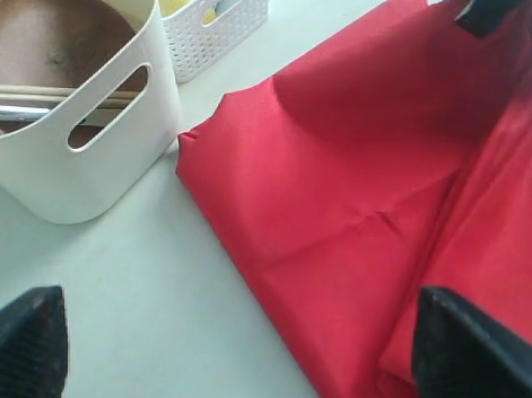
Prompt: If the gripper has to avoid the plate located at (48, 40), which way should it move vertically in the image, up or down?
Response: Down.

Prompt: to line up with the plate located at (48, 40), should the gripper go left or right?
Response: Left.

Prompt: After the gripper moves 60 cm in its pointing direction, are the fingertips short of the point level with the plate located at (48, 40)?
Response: No.

